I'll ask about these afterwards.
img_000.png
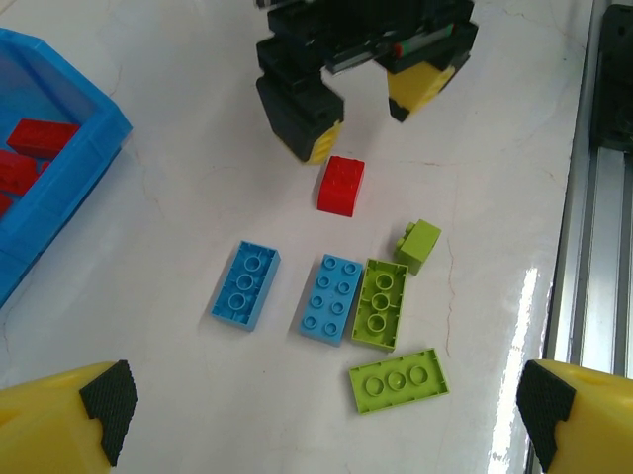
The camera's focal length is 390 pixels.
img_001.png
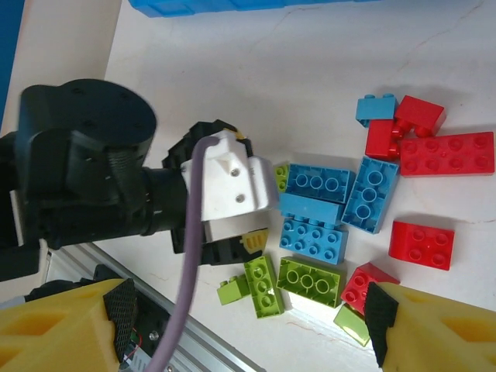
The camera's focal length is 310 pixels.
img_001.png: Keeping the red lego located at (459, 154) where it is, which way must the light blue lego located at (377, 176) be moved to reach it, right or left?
right

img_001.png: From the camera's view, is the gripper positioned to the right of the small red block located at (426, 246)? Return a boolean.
false

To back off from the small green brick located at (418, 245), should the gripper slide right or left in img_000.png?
left

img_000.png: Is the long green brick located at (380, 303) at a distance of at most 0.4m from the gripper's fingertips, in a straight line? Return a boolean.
true

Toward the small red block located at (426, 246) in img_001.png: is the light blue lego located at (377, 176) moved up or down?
down

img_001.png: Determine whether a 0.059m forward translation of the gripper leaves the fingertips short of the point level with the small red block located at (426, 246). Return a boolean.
true

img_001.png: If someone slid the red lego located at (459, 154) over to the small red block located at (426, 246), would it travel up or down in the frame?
down

